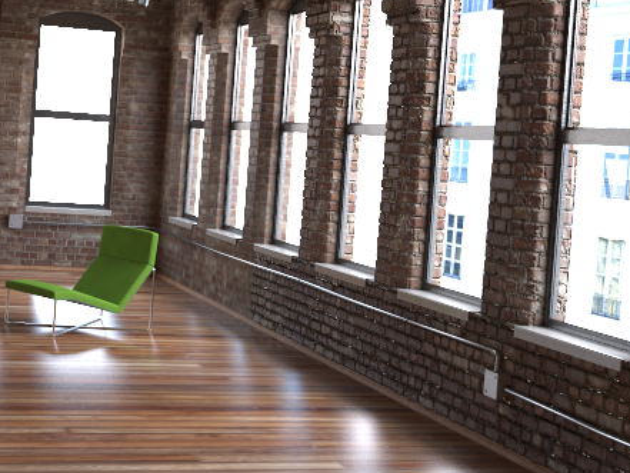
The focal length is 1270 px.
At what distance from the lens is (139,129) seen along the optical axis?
548 inches

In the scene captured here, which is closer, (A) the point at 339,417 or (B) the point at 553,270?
(B) the point at 553,270

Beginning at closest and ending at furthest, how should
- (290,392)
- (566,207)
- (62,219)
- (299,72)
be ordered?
(566,207) < (290,392) < (299,72) < (62,219)

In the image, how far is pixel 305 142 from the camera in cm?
1029

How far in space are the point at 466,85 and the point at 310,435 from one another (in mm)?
2391

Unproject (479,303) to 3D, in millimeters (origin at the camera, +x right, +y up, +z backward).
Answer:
(950, -386, -7457)

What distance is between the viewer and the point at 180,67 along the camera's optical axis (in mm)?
13582

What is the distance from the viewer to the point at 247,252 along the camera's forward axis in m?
11.0

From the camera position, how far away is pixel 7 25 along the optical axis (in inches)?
522

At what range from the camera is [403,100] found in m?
8.18

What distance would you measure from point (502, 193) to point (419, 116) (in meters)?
1.31

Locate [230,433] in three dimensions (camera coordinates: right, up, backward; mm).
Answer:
(-449, -1042, -6757)

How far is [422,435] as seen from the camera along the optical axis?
712 cm

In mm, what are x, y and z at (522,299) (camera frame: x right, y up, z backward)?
(1092, -328, -6803)

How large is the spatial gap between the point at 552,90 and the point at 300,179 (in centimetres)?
390

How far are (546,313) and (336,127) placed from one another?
3.12 metres

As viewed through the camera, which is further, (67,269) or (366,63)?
(67,269)

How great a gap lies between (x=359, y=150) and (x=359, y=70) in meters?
0.61

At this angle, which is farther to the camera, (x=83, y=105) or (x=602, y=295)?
(x=83, y=105)

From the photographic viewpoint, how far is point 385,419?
24.4ft

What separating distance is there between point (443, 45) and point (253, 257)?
3.42 metres

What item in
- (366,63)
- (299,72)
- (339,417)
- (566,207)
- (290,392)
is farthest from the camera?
(299,72)

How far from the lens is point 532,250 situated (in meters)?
6.76
